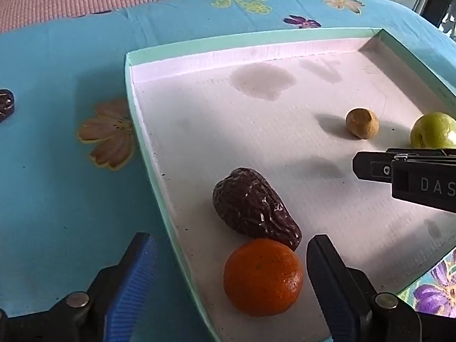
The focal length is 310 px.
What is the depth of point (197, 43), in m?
0.25
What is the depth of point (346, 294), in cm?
7.6
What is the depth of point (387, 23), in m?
0.40
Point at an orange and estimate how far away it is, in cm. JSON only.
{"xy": [264, 272], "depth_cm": 13.2}
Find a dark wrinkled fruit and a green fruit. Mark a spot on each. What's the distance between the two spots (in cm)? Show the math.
Dark wrinkled fruit: at (244, 200), depth ≈ 15.8 cm
Green fruit: at (436, 129), depth ≈ 20.5 cm
Offset across the image ≈ 16.1 cm
Depth offset = 20.5 − 15.8 = 4.7 cm
Total distance = √(offset across the image² + depth offset²) = √(16.1² + 4.7²) = 16.8 cm
